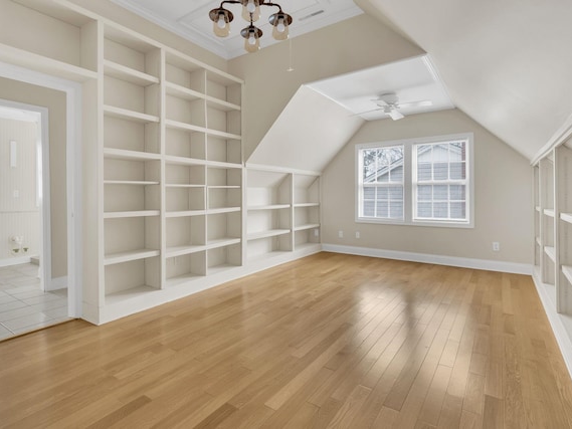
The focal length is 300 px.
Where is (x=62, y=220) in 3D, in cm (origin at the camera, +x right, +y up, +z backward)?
(-314, -8, -429)

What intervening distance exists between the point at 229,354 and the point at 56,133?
395 centimetres

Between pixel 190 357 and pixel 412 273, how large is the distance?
11.8ft

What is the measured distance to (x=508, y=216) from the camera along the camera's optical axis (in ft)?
15.5

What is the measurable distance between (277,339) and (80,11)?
3398mm

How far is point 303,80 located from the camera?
156 inches

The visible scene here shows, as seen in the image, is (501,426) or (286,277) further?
(286,277)

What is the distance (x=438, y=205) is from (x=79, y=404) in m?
5.53

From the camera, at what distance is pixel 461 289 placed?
3859mm

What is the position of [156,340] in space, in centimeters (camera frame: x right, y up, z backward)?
(-109, -105, -256)

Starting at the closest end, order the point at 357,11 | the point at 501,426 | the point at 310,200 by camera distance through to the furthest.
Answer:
the point at 501,426, the point at 357,11, the point at 310,200

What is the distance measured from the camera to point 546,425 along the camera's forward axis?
1548 millimetres

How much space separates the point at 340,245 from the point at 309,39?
3.95 m

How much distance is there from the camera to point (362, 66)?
3516 millimetres

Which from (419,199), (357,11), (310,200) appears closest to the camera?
(357,11)

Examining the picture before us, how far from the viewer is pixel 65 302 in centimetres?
354

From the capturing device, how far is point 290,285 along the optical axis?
4.13 metres

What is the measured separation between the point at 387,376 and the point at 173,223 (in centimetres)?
311

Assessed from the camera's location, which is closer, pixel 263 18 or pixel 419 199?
pixel 263 18

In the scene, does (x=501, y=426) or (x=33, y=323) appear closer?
(x=501, y=426)

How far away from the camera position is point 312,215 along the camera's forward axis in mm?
6815

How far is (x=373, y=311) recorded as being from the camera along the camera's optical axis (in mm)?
3141

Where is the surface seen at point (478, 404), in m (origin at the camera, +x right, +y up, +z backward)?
(1.09, -1.08, -1.71)
